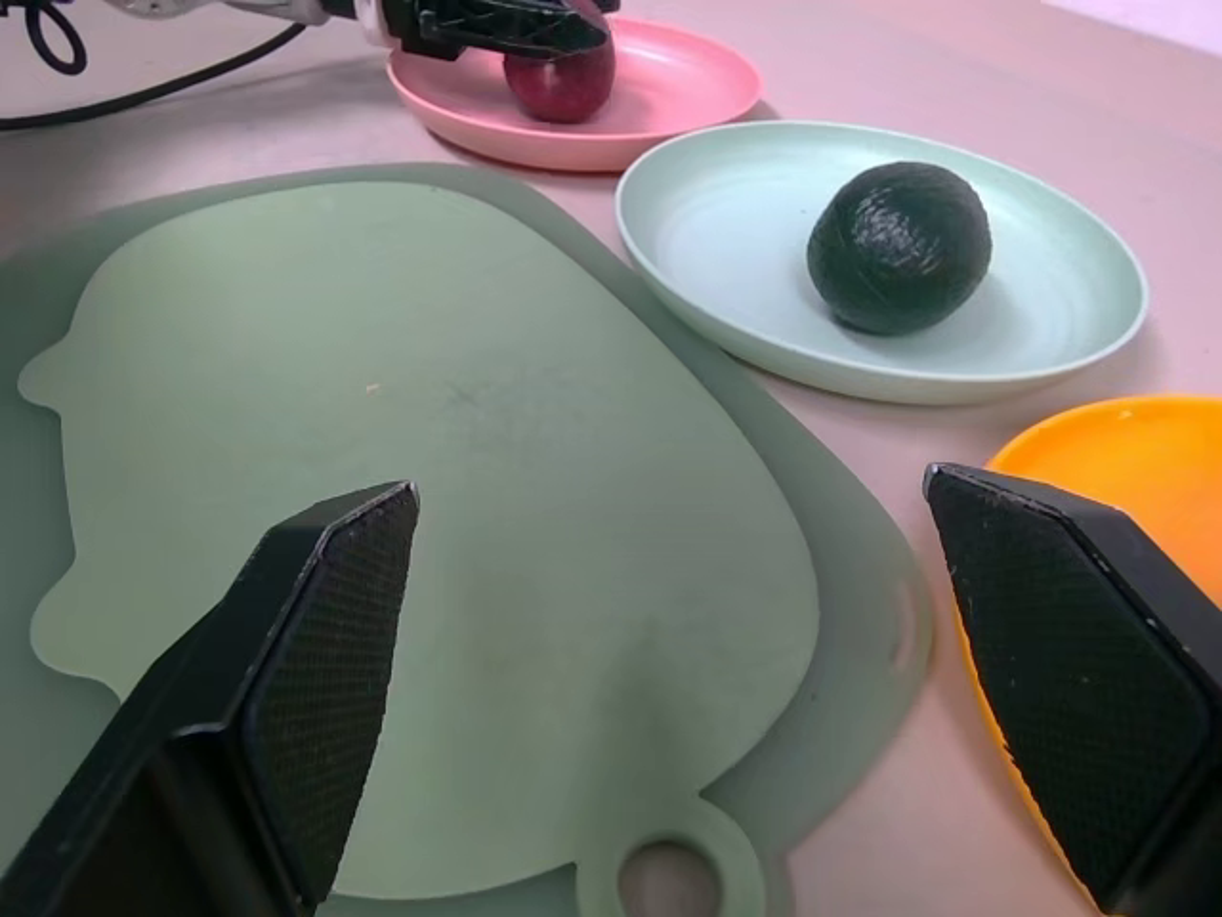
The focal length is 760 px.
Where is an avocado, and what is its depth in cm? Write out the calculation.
Pixel: (902, 243)
Opposite edges: (856, 178), (946, 318)
Span in pixels = √((946 − 856)² + (318 − 178)²) = 166 px
Actual span ≈ 5.4 cm
Distance from the camera = focal length × actual span ÷ span in pixels = 760 × 5.4 ÷ 166 = 24.7 cm
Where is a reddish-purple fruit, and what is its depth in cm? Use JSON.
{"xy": [562, 90], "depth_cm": 34.7}
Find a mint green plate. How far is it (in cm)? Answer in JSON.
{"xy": [783, 788], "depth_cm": 14.9}
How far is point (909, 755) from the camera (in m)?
0.16
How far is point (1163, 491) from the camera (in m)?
0.20
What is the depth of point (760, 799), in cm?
14.7
